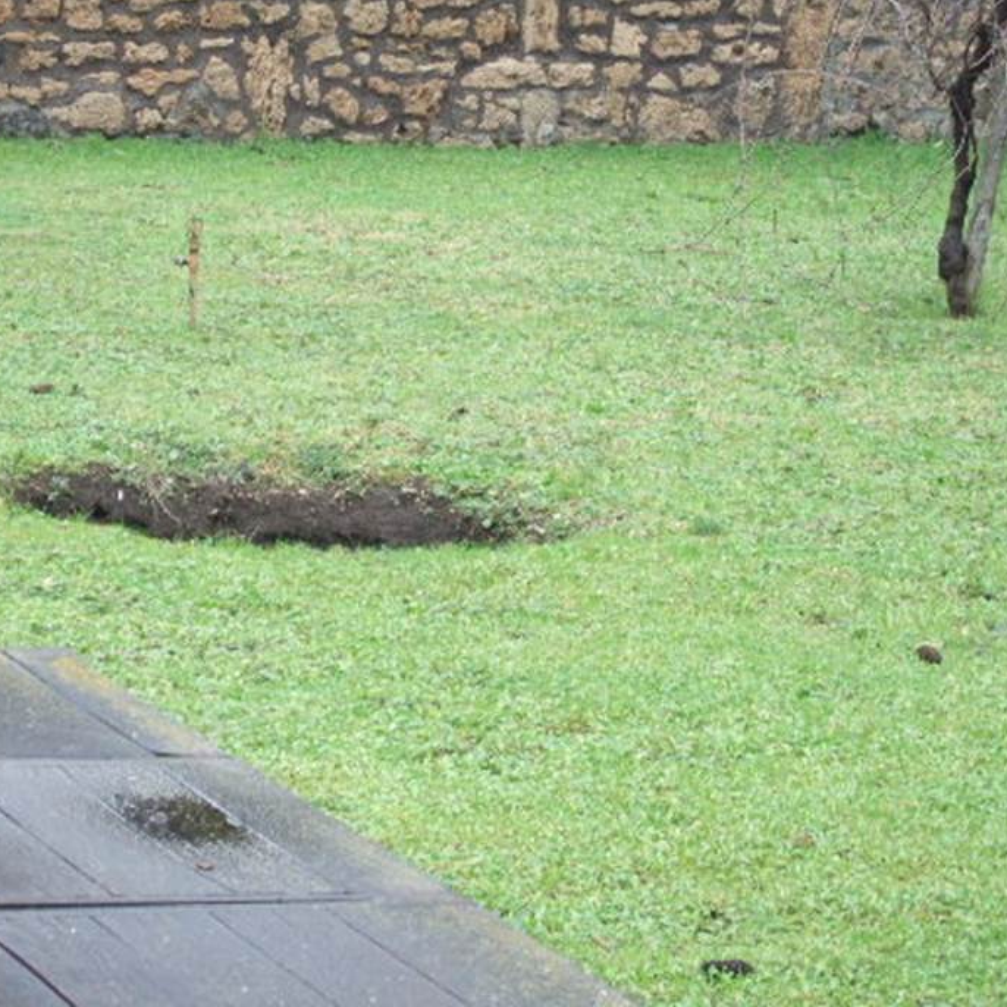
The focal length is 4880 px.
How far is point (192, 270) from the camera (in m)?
16.91
